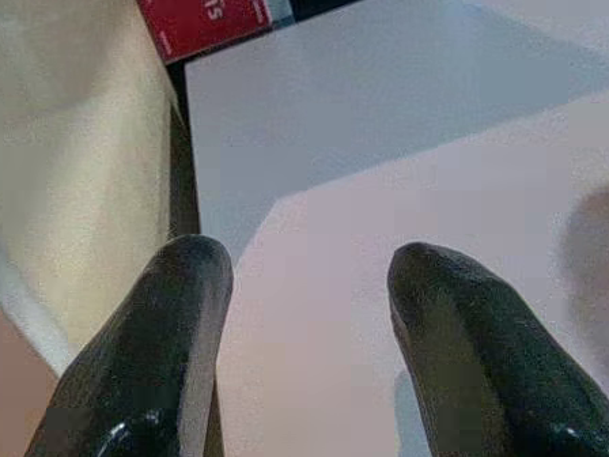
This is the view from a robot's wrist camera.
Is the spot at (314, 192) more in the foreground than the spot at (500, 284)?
no
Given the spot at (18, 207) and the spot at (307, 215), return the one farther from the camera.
the spot at (307, 215)
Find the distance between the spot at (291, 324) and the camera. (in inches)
around 10.7 inches
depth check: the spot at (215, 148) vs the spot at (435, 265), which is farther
the spot at (215, 148)
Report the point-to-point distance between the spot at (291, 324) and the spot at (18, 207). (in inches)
around 5.3 inches
